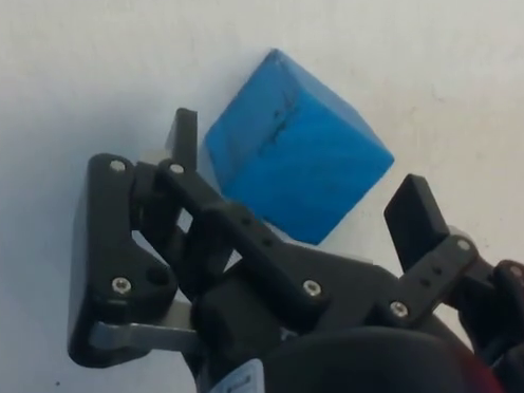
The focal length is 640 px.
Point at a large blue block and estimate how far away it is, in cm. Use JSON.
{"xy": [294, 152], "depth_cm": 23.9}
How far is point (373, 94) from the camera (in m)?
0.287
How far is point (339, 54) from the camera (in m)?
0.276
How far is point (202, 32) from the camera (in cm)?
26.5
